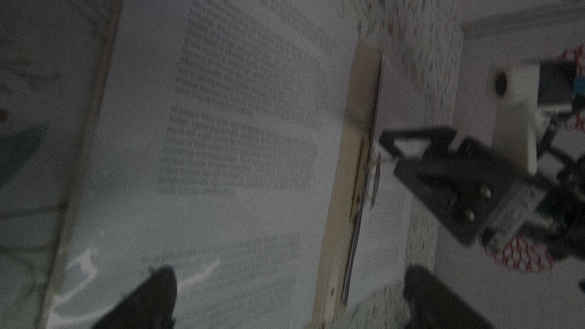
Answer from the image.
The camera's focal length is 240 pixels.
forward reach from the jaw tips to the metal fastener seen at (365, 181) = 19.5 centimeters
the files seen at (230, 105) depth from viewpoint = 16.9 centimeters
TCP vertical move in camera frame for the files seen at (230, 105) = up
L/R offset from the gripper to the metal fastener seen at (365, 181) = right 9.3 centimeters
